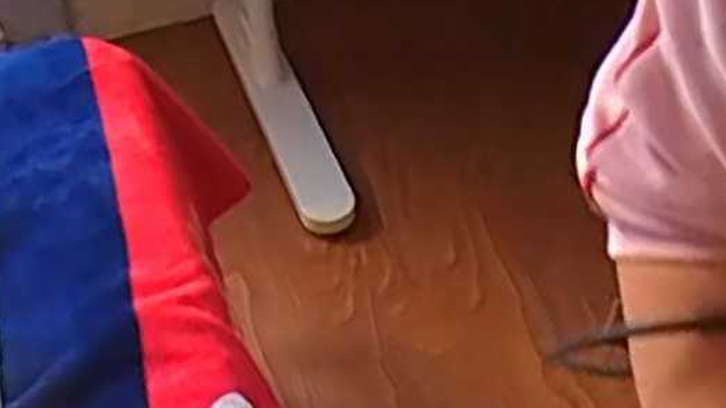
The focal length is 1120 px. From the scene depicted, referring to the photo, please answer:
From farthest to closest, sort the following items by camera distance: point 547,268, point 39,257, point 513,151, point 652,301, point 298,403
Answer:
1. point 513,151
2. point 547,268
3. point 298,403
4. point 39,257
5. point 652,301

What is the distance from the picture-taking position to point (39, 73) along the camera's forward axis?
3.473ft

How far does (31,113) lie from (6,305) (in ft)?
0.75

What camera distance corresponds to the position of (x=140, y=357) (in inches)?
32.75

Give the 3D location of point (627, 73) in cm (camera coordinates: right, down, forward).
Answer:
(9.1, -4.5, 38.7)

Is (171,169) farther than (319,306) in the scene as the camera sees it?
No

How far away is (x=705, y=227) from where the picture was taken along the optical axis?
0.39 meters

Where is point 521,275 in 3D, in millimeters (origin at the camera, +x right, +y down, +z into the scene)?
(227, 102, 1627)

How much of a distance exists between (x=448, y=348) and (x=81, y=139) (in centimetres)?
69.1

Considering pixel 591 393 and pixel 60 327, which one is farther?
pixel 591 393

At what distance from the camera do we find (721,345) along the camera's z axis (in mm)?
396

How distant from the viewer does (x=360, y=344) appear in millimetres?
1529

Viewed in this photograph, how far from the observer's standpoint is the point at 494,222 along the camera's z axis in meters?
1.74

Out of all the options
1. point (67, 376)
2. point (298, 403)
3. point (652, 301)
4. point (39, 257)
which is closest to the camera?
point (652, 301)

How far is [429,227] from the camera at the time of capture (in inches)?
67.97

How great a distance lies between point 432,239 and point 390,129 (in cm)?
33.5

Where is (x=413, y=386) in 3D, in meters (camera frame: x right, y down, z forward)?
(0.065, 0.236, 1.476)

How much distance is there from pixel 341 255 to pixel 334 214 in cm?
6.0

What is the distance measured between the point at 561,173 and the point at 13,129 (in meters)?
1.09

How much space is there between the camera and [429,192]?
5.923 ft

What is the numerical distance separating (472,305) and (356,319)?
163 millimetres

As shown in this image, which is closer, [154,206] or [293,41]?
[154,206]

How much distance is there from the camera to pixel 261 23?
1.83 metres
